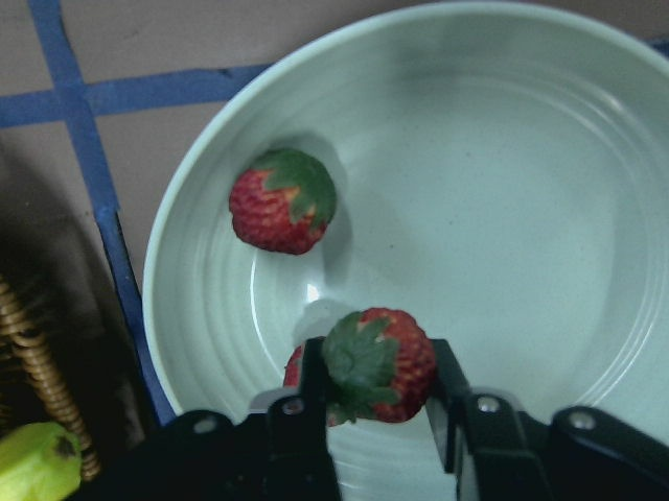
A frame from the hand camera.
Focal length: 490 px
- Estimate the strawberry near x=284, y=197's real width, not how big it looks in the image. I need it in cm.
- Looks like 2.9 centimeters.
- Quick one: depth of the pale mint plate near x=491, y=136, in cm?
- Maybe 15.4 centimeters.
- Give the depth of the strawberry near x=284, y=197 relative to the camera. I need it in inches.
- Around 5.4 inches.
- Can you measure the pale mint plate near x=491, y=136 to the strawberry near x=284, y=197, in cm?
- I'd say 6.9 centimeters.
